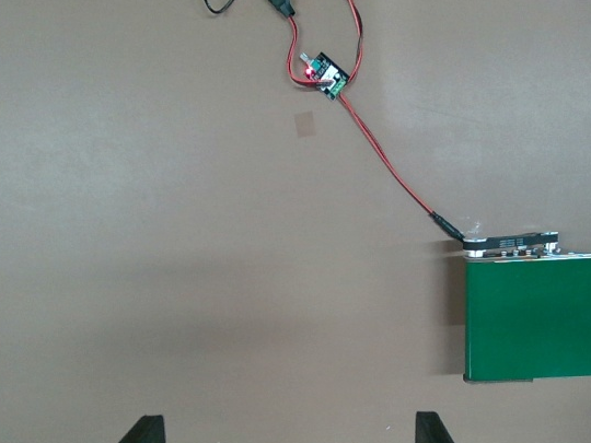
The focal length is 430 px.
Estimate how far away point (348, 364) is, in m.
0.597
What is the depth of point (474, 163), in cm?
54.2
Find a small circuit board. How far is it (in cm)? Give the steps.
Pixel: (320, 67)
Edge pixels: (302, 55), (342, 89)
Size in pixels = √((342 - 302)² + (89 - 55)²) = 52 px
Real size ≈ 6.6 cm
Depth = focal length × real size / size in pixels = 430 × 6.6 / 52 = 54.6 cm
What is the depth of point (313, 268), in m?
0.575
